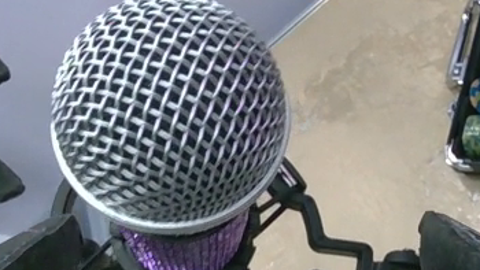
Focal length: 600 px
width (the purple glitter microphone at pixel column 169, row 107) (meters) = 0.05
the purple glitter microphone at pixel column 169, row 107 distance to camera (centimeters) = 11
